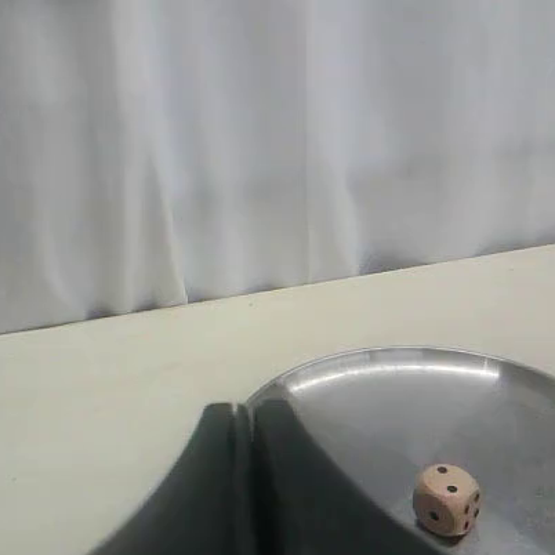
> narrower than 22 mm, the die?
nope
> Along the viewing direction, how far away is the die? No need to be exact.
368 mm
